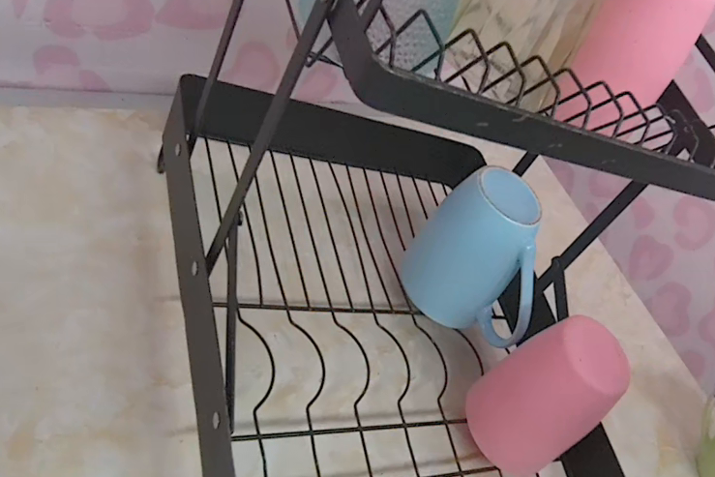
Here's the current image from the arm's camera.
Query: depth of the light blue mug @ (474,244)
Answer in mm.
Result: 476 mm
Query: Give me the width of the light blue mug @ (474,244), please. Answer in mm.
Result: 91 mm
